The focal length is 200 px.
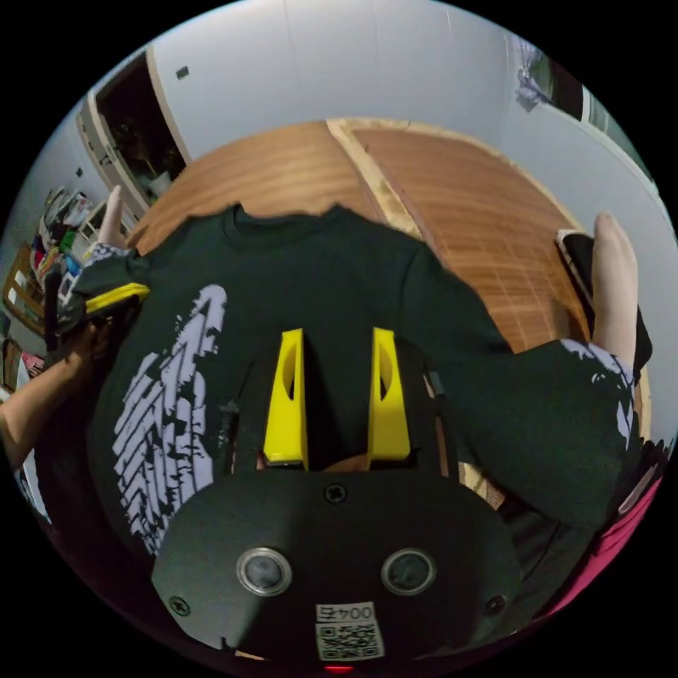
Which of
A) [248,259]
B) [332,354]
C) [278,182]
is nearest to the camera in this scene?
[332,354]

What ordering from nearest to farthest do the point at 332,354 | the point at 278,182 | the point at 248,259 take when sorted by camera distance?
the point at 332,354 < the point at 248,259 < the point at 278,182

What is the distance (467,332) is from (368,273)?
0.409ft

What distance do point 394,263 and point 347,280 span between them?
0.060m

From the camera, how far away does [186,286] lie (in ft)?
0.806

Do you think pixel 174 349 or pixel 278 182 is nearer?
pixel 174 349

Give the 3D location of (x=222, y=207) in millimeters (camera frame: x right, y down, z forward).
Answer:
(-271, -308, 334)

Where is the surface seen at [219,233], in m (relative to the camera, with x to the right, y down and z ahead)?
(-0.220, -0.197, 0.281)

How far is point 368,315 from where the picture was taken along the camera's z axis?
0.198 metres

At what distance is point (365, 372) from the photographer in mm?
176

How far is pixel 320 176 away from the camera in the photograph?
1.106 feet

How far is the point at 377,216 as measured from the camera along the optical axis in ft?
0.875

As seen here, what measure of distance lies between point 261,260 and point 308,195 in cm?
18.1

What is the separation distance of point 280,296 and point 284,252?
0.073 m

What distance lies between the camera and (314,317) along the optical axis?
20.3cm

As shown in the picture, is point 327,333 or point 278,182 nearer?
point 327,333

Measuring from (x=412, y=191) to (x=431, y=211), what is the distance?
7.7 cm

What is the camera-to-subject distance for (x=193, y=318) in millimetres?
222

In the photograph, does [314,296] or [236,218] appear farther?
[236,218]

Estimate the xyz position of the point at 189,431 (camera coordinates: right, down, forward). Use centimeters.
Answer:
(-17.0, 9.8, 16.9)

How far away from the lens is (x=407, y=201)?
28.1 cm

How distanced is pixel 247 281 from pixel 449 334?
0.247 m

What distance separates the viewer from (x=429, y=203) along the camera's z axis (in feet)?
0.912
